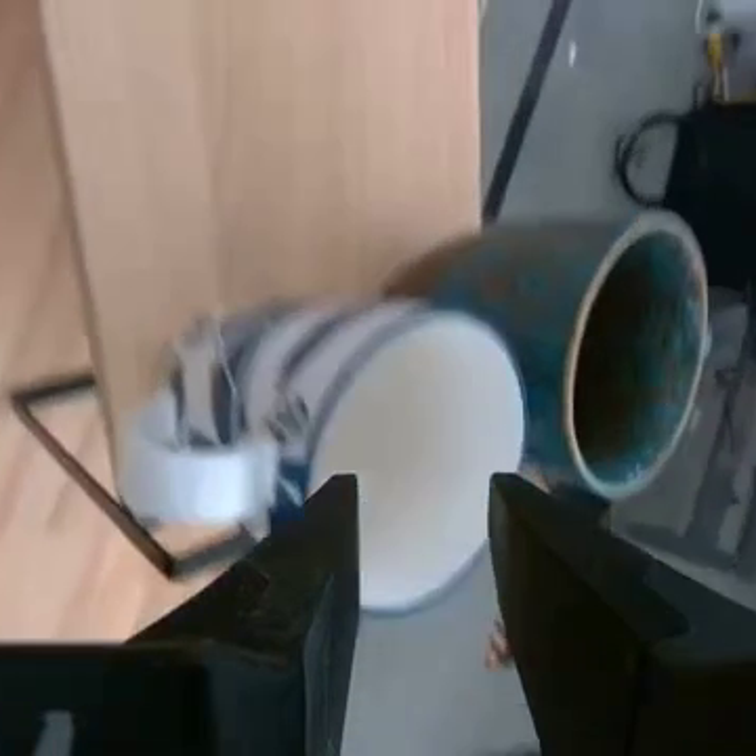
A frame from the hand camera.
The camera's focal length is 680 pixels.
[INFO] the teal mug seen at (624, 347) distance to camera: 26.9 cm
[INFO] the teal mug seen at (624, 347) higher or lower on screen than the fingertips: higher
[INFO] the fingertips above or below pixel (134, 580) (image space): above
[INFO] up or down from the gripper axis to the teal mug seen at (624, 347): down
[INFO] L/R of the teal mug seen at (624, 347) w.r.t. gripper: right
